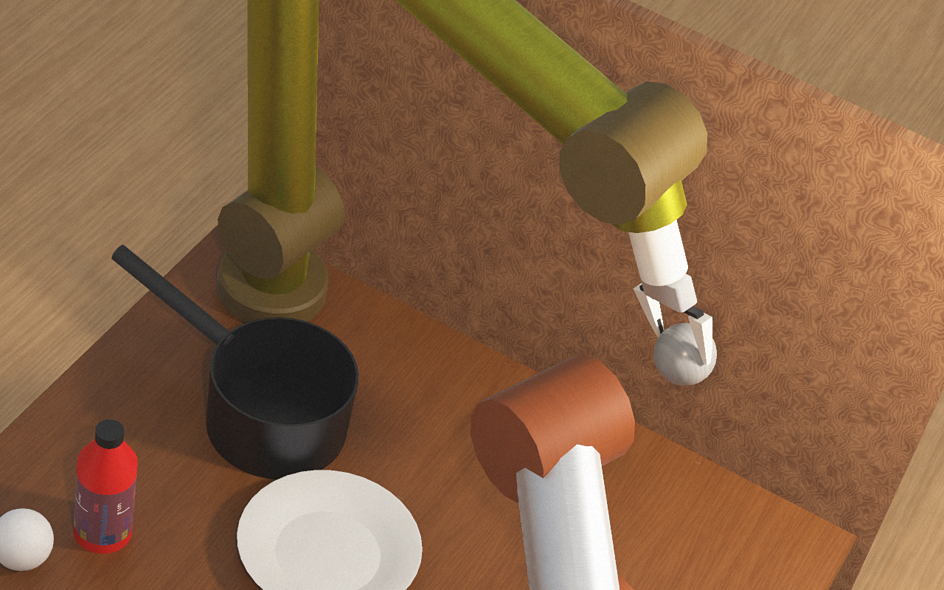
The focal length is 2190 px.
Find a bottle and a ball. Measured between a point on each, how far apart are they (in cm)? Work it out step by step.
Bottle: pixel (105, 490), depth ≈ 232.1 cm
Ball: pixel (24, 539), depth ≈ 231.8 cm
Offset in the image plane ≈ 9.9 cm
Depth offset = 232.1 - 231.8 = 0.3 cm
Total distance = sqrt(offset in the image plane^2 + depth offset^2) = sqrt(9.9^2 + 0.3^2) = 9.9 cm
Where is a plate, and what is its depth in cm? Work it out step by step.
Pixel: (328, 535)
Edge pixels: (237, 529), (418, 529)
Apparent span = 418 - 237 = 181 px
Physical span ≈ 20.2 cm
Depth = focal length * physical span / apparent span = 2190 * 20.2 / 181 = 244.4 cm
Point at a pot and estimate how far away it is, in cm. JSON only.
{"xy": [268, 385], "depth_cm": 260.6}
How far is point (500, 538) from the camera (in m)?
2.503
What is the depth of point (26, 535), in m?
2.320
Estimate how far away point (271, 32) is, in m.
2.420
